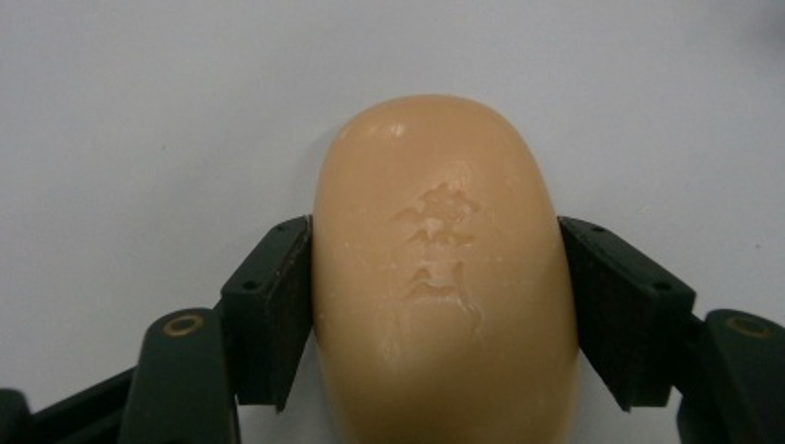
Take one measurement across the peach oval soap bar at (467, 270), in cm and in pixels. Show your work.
True size ≈ 5.2 cm
Edge pixels: (313, 270), (567, 270)
Size in the image = 567 - 313 = 254 px
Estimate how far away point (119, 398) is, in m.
0.061
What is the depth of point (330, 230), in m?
0.083
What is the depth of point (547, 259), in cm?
8.0
